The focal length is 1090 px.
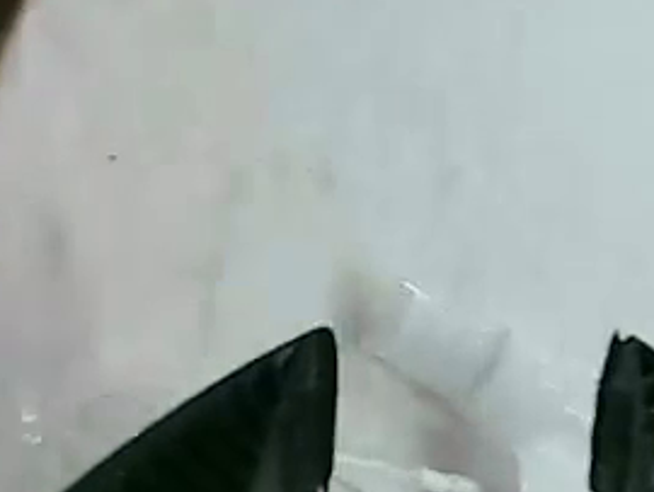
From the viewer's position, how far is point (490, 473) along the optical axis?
0.776 feet

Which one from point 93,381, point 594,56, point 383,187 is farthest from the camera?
point 594,56

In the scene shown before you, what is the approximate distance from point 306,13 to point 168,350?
9.8 centimetres

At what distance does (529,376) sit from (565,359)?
0.041 ft

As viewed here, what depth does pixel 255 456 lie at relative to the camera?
11.2cm

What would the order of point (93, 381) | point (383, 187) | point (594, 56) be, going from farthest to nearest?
point (594, 56), point (383, 187), point (93, 381)

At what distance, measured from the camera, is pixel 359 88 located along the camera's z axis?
0.270 m

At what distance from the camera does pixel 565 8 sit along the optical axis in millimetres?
317

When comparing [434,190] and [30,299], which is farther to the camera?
[434,190]

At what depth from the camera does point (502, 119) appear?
0.285m

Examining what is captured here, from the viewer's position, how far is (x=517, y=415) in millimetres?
246

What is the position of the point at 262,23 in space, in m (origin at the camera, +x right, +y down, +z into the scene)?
(-0.016, -0.054, 0.266)

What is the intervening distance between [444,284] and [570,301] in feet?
0.118

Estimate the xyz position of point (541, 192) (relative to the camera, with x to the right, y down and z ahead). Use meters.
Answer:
(0.056, -0.014, 0.279)

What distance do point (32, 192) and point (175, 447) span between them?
123 millimetres

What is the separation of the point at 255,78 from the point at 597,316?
0.102m

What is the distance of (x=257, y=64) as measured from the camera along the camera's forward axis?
26.0 centimetres

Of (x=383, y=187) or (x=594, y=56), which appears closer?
(x=383, y=187)

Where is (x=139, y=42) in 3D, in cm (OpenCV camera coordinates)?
(-4.2, -4.6, 24.9)

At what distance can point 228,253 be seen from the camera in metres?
0.235

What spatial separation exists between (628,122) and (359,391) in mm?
126

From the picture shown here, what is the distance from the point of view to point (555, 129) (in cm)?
29.2
